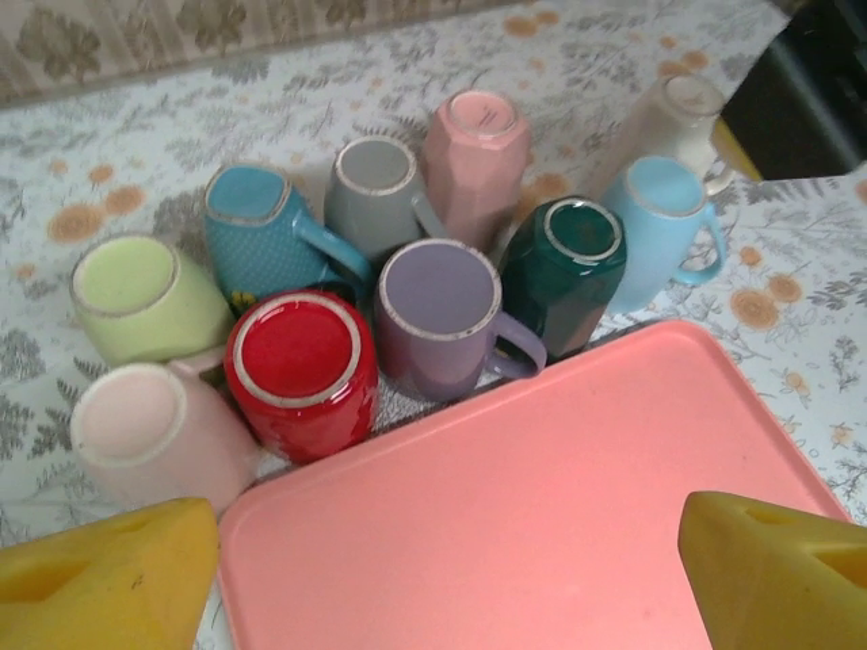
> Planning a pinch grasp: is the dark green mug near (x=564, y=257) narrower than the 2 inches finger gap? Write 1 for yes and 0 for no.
0
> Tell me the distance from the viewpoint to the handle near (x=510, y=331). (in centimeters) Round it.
Its depth is about 33 centimeters.
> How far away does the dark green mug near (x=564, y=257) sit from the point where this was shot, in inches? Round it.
About 12 inches.
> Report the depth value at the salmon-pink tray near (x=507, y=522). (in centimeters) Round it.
34 centimeters, roughly.
